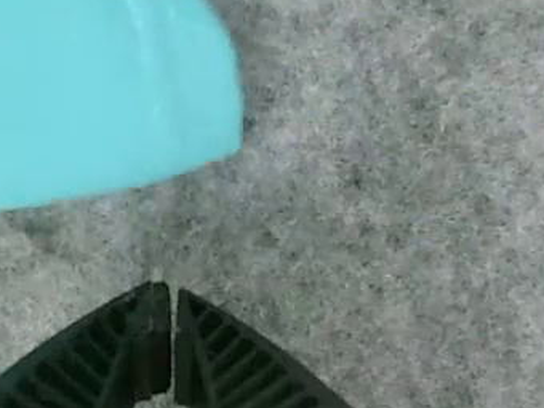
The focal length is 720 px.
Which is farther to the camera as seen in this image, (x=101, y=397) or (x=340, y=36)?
(x=340, y=36)

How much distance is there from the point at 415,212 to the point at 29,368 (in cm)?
7.8

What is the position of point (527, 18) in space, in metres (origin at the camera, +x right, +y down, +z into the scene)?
(0.050, -0.037, 0.146)

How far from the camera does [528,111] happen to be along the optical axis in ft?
0.475

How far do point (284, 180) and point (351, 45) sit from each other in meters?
0.030

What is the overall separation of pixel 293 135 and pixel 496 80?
0.041m

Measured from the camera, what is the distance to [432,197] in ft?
0.465

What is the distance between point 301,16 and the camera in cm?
14.2

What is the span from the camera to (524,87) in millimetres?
145

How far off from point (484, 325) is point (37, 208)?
88 millimetres

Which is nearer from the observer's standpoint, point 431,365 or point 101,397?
point 101,397

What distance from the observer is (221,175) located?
0.454 ft

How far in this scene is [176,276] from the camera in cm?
13.6

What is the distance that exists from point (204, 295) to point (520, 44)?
7.9 cm

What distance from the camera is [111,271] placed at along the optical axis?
0.135 m

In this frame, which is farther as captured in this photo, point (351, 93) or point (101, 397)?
point (351, 93)

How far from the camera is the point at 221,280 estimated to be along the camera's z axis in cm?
13.7

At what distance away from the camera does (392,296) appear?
140mm

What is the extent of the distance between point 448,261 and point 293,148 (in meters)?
0.037

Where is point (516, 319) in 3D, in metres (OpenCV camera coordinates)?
(0.046, 0.022, 0.142)

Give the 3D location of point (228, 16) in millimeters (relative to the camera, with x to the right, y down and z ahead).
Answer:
(-9, -37, 141)
